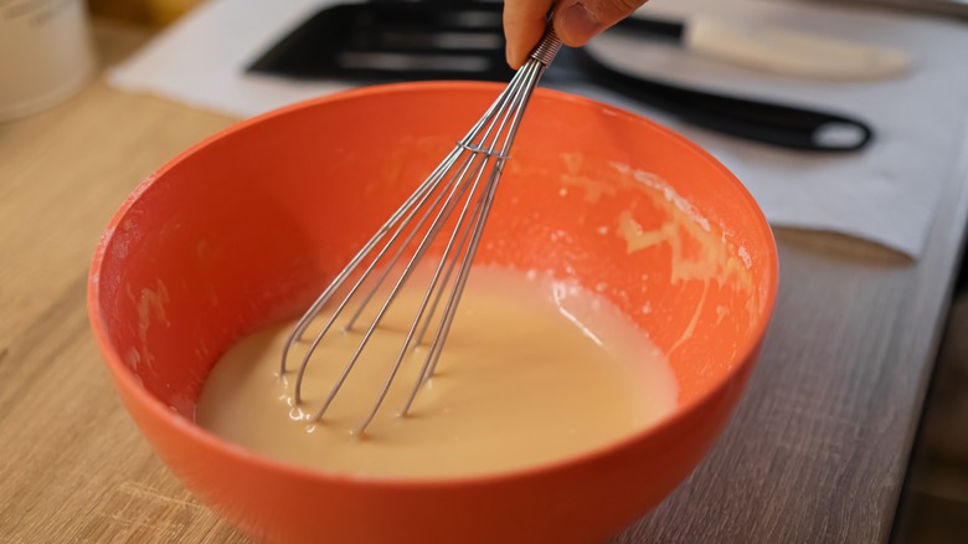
Could you estimate how far the bowl rim is from the camera, in inches? A rough figure will do. Format: JSON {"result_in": 18}
Estimate how far the bowl rim seen at x=469, y=478 lies from the surface at x=609, y=157 in the physical scene. Give it in inches. A rough figure will do. Format: JSON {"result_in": 9}
I'd like to know the distance between the surface at x=22, y=376 and the surface at x=603, y=299. Give it in inches. A rough figure will do. Format: JSON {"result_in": 10}
How far does the camera sit from the surface at x=250, y=275, in inches? A rough figure will do. Format: JSON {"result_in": 26}
Could you check if the surface at x=609, y=157 is closer to the camera than 10 inches? Format: JSON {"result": false}
I want to know how far the surface at x=22, y=376 is from the camera. Give it in inches. A rough figure will do. Format: JSON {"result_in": 25}
